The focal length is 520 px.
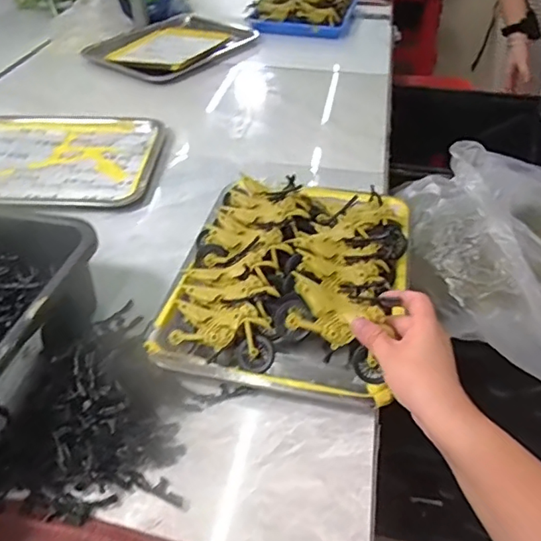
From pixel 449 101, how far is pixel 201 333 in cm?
109.1

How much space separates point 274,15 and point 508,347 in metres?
1.060

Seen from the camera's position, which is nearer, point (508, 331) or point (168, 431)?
point (168, 431)

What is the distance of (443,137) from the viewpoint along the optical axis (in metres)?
1.403

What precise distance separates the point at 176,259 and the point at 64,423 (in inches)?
10.67

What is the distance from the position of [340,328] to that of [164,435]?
187 mm

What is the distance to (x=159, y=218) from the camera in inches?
29.20

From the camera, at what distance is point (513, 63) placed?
1390mm

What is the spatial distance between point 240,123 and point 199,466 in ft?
2.332

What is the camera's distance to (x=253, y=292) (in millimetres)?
543

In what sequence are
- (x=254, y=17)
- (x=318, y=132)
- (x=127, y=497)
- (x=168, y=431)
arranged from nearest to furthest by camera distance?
(x=127, y=497)
(x=168, y=431)
(x=318, y=132)
(x=254, y=17)

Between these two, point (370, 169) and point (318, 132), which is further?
point (318, 132)

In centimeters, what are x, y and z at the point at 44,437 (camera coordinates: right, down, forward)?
(-19.1, 14.0, 44.1)

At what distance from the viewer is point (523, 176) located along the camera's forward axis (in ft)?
2.995

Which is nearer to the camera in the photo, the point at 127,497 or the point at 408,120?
the point at 127,497

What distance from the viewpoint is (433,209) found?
66.8 centimetres

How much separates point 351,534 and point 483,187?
0.434 meters

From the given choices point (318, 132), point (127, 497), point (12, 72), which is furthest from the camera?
point (12, 72)

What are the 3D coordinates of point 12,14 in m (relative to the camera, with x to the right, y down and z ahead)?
(-0.771, -0.763, 1.562)

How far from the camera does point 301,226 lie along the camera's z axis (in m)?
0.656

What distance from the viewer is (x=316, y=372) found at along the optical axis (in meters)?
0.533

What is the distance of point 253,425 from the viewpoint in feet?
1.586

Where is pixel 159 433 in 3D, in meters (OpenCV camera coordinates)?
(-0.099, 0.146, 0.468)
